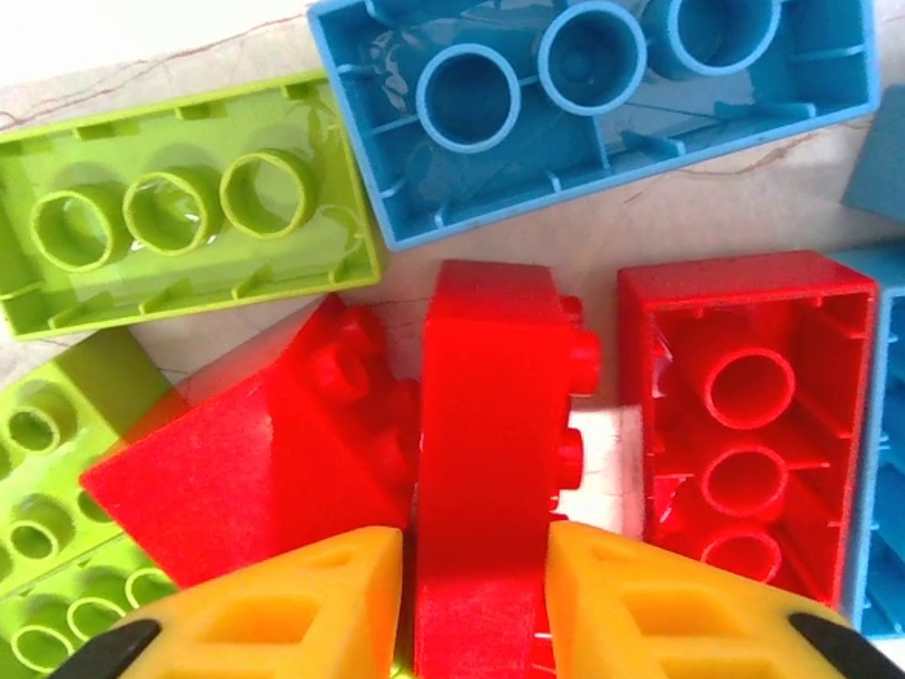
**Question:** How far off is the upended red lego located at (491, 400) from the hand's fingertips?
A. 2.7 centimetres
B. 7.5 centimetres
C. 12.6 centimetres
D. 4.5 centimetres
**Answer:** A. 2.7 centimetres

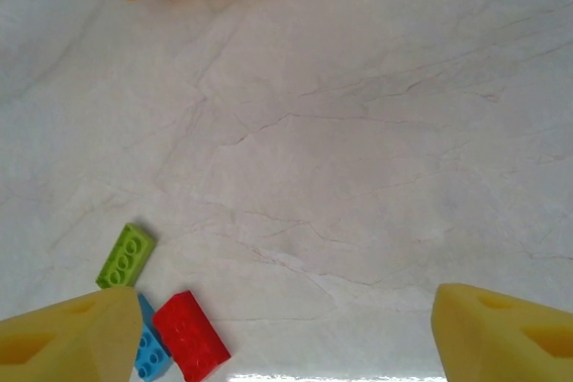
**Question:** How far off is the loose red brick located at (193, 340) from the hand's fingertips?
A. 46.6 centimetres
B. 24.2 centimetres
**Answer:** B. 24.2 centimetres

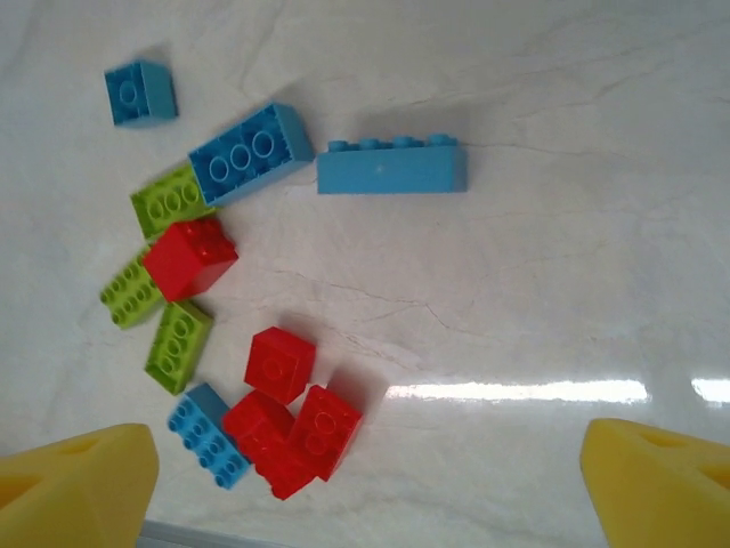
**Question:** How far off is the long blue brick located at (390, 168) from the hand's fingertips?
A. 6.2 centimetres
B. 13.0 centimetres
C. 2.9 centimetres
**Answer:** B. 13.0 centimetres

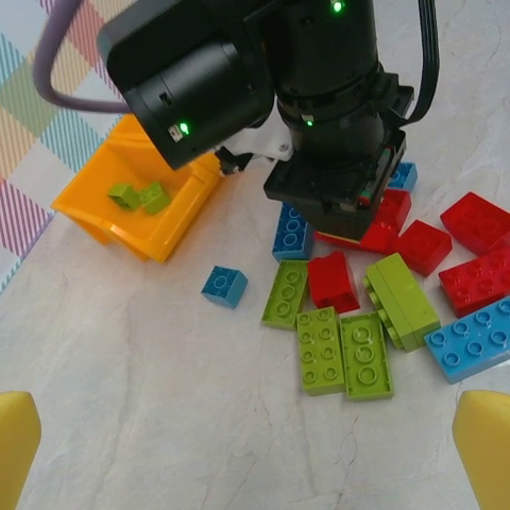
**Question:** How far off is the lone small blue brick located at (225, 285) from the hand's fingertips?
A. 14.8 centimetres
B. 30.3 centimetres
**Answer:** B. 30.3 centimetres

